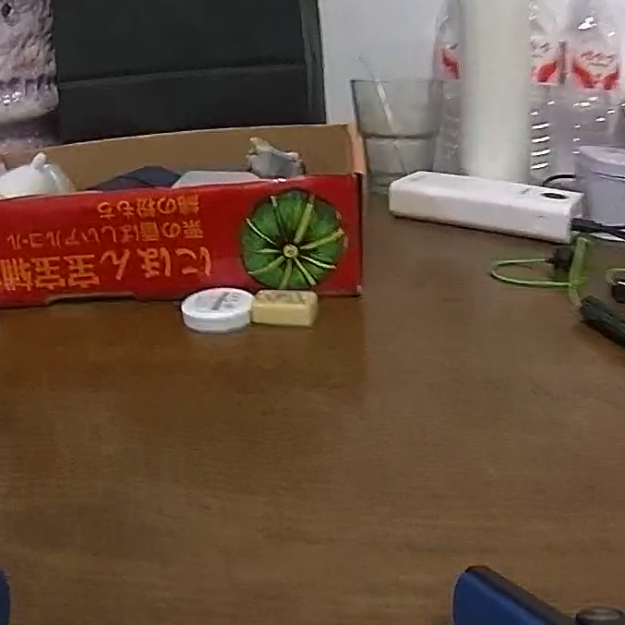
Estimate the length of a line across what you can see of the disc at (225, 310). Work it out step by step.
True size ~ 3.9 cm
Opposite edges: (181, 310), (252, 310)
Size in the image = 252 - 181 = 71 px
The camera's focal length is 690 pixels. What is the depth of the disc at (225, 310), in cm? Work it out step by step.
Distance from the camera = focal length * true size / size in the image = 690 * 3.9 / 71 = 37.9 cm
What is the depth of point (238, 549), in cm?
21.9
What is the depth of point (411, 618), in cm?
18.7
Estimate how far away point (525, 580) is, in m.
0.193
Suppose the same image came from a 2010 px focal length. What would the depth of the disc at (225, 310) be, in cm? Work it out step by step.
Distance from the camera = focal length * true size / size in the image = 2010 * 3.9 / 71 = 110.4 cm
